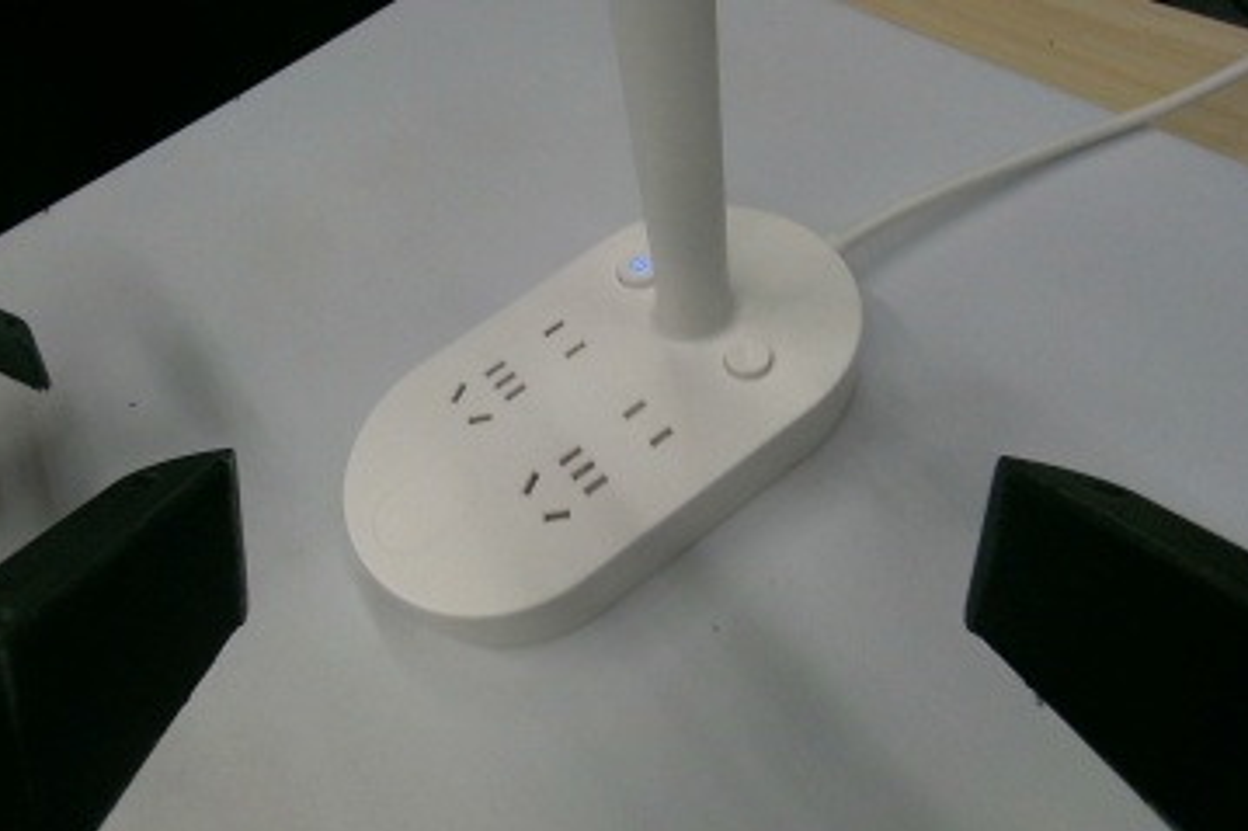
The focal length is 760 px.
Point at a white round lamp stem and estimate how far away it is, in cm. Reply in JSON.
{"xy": [672, 43], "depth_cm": 15.8}
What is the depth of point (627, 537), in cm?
20.8
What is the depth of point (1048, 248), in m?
0.260
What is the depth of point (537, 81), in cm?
38.5
